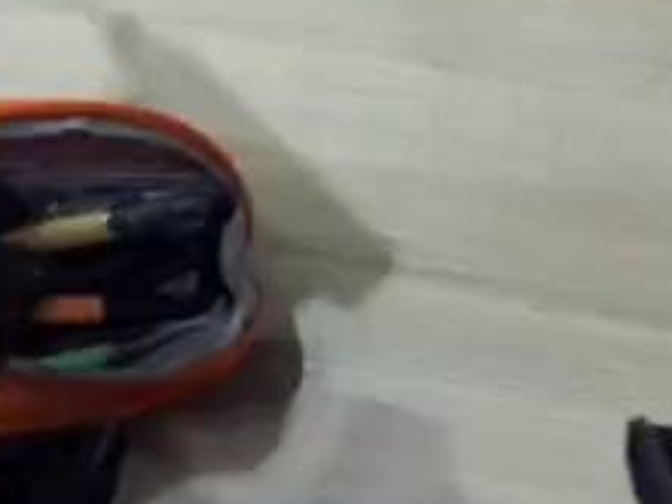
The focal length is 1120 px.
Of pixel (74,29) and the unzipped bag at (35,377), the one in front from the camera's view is the unzipped bag at (35,377).
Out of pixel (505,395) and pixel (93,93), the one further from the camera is pixel (93,93).
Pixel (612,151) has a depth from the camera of 44.9 cm.
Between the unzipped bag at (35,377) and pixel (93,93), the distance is 15.3 cm.
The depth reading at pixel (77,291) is 42.9 cm.
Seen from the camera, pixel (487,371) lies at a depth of 43.2 cm.
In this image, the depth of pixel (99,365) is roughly 40.8 cm.
